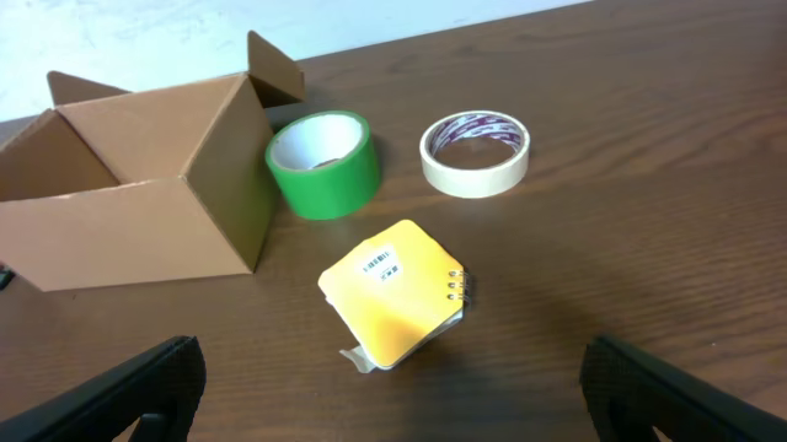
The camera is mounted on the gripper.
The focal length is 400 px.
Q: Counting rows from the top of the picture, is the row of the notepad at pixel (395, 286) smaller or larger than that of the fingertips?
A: The row number is smaller for the notepad at pixel (395, 286).
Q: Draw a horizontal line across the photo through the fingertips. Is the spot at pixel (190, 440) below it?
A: Yes.
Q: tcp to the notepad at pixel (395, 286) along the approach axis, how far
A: It's 13.9 cm.
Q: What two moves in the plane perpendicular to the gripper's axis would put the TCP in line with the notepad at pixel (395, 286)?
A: Move 0.3 cm to the right and 7.2 cm down.
